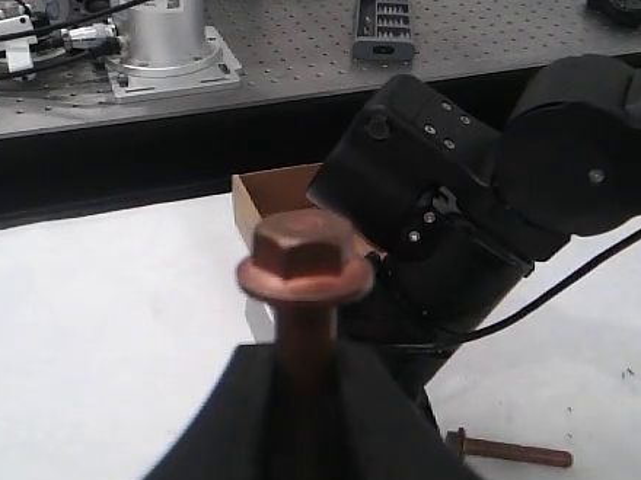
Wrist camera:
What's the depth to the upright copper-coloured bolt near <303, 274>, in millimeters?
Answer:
97 millimeters, roughly.
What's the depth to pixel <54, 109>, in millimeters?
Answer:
657 millimeters, roughly.
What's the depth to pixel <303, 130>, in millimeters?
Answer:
718 millimeters, roughly.
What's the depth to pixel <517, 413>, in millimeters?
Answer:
468 millimeters, roughly.
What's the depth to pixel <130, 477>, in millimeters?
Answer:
420 millimeters, roughly.
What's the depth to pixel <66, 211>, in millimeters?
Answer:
646 millimeters, roughly.
